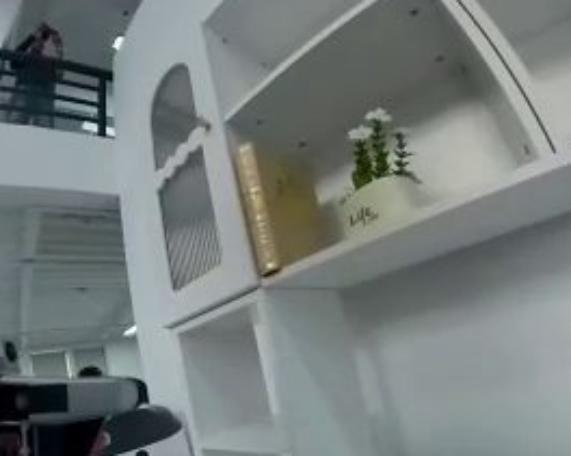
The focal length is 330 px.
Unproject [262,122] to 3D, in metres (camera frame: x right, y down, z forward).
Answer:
(-0.042, -0.201, 0.633)

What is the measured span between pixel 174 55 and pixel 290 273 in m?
0.637

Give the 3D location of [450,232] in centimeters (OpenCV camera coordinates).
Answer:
(22.3, -0.2, 42.5)

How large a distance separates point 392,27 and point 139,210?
155.9cm

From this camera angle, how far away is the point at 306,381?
0.473 m

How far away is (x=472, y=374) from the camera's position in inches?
19.73

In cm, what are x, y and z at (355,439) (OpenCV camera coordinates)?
(13.3, 37.5, 50.0)

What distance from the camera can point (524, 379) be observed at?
44.0 cm

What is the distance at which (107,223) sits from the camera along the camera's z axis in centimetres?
228.3

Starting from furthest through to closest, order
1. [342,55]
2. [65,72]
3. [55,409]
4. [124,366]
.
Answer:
[124,366], [65,72], [342,55], [55,409]

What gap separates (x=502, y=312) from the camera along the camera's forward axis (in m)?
0.491

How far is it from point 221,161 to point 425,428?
0.638 meters

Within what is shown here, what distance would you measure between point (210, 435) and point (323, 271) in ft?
1.389

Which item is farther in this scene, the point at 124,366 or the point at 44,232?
the point at 124,366

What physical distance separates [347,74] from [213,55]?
305 mm

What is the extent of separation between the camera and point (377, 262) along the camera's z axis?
0.509 m

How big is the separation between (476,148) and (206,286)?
53.4 centimetres

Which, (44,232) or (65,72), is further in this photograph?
(65,72)

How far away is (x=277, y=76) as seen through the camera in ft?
1.774

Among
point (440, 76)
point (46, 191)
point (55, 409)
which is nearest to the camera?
point (55, 409)

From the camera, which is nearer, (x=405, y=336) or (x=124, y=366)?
(x=405, y=336)

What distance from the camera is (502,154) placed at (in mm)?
514

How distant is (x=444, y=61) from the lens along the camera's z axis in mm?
558
